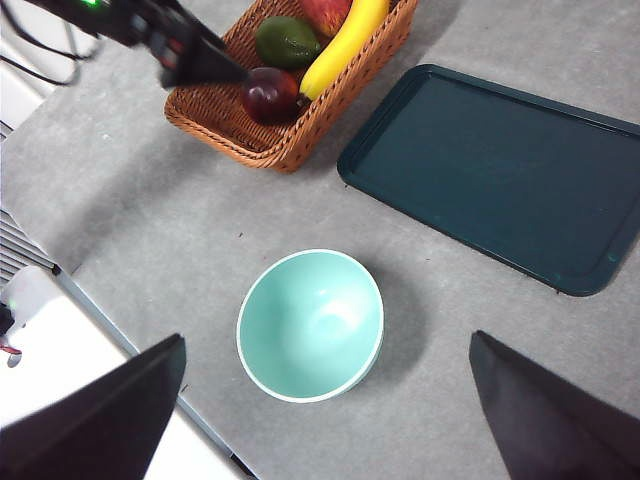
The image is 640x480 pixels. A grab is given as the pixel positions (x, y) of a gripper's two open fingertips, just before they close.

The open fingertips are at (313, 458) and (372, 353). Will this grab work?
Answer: No

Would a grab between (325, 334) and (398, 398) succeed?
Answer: Yes

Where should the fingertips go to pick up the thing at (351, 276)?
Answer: [[260, 400], [304, 344]]

